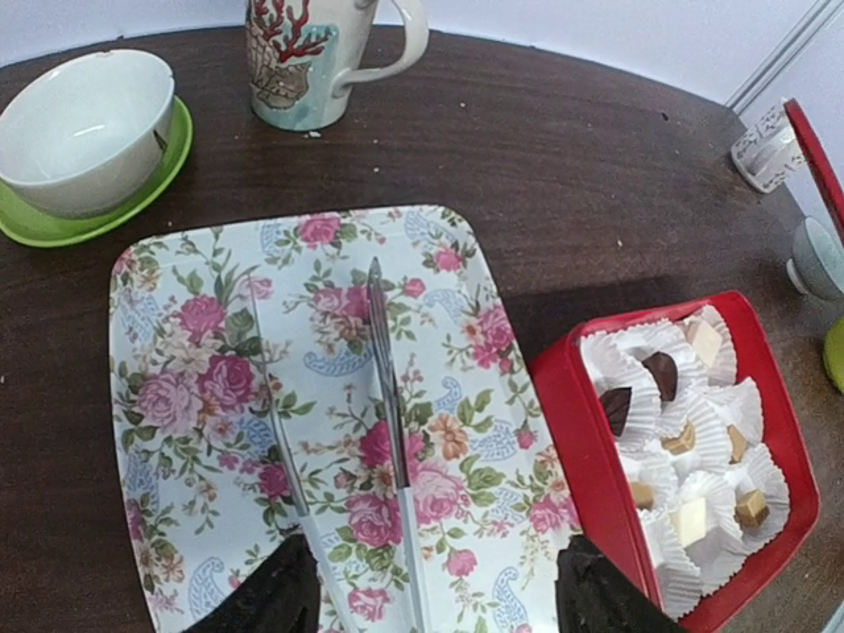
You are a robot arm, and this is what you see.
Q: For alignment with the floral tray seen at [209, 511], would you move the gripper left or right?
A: It's left for the floral tray seen at [209, 511].
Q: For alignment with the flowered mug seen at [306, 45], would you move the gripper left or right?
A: It's left for the flowered mug seen at [306, 45].
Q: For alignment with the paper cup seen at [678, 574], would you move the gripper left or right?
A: It's right for the paper cup seen at [678, 574].
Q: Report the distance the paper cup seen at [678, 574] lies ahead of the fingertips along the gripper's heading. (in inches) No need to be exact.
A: Approximately 3 inches.
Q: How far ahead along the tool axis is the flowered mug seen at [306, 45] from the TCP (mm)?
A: About 205 millimeters.
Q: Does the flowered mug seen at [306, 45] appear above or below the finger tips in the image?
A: In the image, the flowered mug seen at [306, 45] is above the finger tips.
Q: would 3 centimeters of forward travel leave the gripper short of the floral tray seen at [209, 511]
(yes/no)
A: yes
